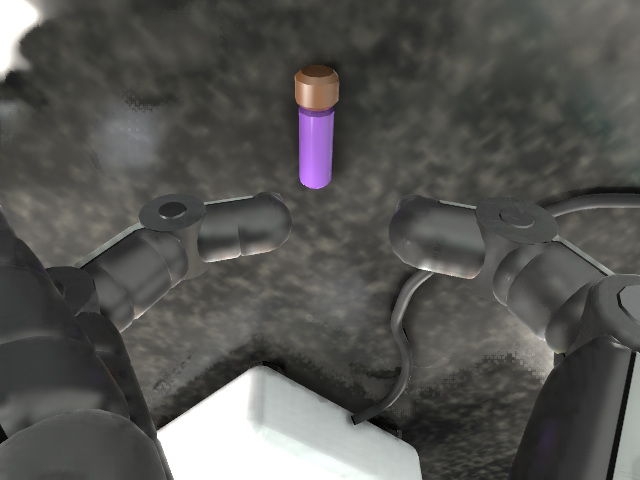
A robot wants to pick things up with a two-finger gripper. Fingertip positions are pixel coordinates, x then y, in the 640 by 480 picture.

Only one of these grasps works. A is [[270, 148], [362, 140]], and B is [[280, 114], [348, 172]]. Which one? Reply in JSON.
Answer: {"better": "A", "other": "slips"}

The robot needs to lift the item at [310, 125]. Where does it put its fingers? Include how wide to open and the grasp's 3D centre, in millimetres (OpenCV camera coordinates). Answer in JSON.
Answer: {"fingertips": [[270, 126], [361, 126]], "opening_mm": 35, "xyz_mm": [-2, -44, 171]}

